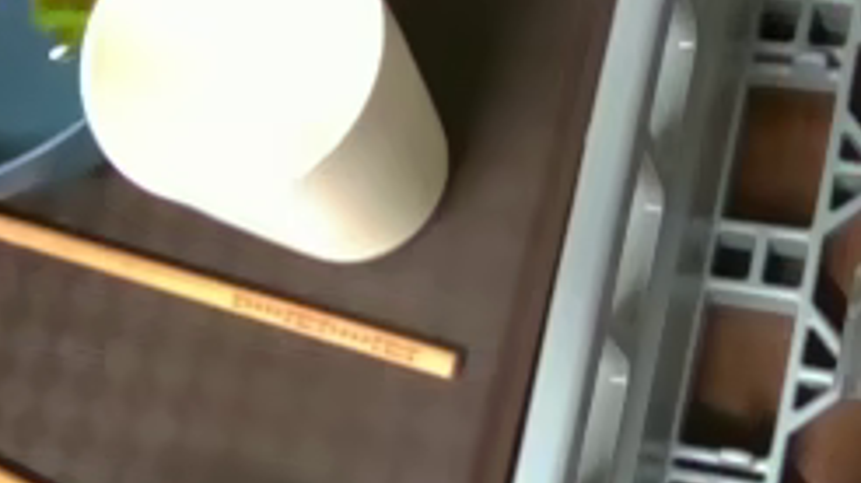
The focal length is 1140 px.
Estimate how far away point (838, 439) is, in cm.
30.4
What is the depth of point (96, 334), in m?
0.359
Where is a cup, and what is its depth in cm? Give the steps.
Position in the image: (260, 113)
Opposite edges: (118, 166), (396, 27)
Apparent span = √((396 - 118)² + (166 - 27)²) = 311 px
True span ≈ 7.5 cm
Depth = focal length · true span / apparent span = 1140 · 7.5 / 311 = 27.5 cm
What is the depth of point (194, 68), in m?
0.291
